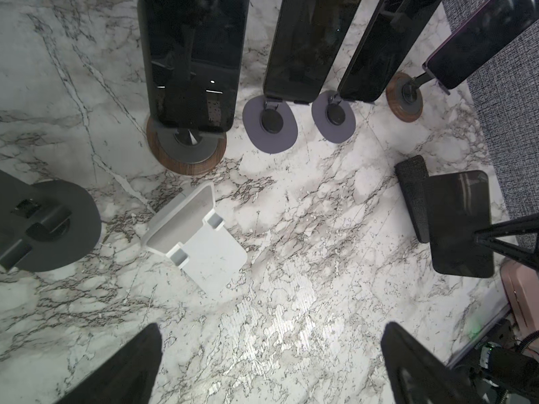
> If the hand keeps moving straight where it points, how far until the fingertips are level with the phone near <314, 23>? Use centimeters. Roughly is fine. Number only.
20
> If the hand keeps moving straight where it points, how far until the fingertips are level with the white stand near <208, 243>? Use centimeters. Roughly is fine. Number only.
17
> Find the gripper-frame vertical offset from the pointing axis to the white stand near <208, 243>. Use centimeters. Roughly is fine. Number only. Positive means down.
7
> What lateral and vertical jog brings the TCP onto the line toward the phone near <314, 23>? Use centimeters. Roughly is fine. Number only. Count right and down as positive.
4, -14
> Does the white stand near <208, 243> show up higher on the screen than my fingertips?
yes
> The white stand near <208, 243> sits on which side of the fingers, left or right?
left
